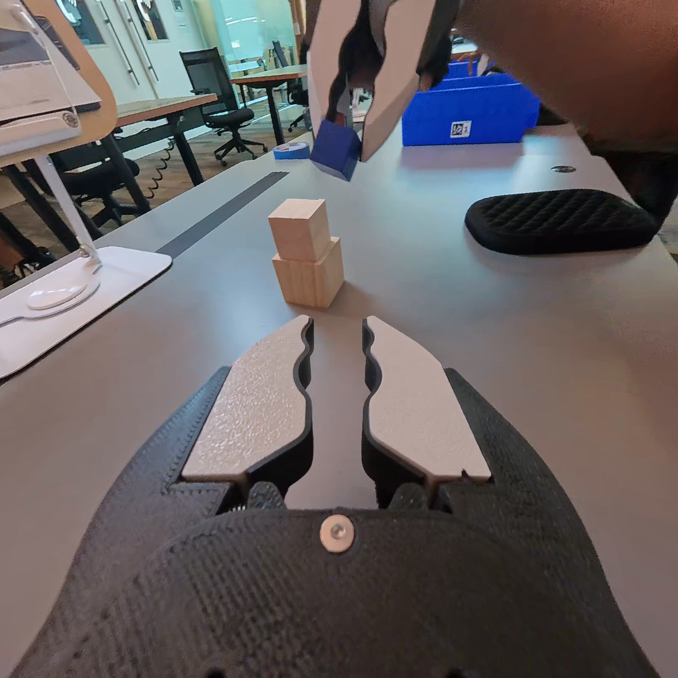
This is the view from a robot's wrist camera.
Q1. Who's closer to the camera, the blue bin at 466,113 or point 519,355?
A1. point 519,355

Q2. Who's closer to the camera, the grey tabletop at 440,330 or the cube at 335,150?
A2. the cube

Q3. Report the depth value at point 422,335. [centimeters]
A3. 24.9 centimeters

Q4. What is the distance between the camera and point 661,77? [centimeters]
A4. 22.0 centimeters

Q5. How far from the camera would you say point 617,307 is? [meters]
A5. 0.247 meters

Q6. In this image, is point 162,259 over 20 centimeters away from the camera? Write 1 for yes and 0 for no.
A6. 1

